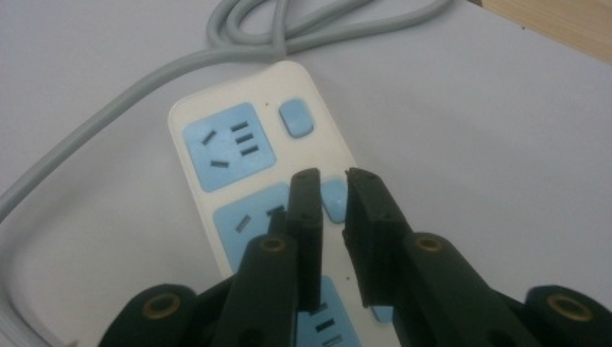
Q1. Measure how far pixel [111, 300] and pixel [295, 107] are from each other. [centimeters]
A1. 12.6 centimeters

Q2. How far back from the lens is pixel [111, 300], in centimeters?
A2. 14.8 centimeters

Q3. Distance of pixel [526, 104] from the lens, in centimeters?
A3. 18.1 centimeters

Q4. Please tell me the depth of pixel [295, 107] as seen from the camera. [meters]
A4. 0.144 meters

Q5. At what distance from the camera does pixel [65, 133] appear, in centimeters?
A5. 17.2 centimeters

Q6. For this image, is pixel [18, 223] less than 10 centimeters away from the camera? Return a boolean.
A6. False

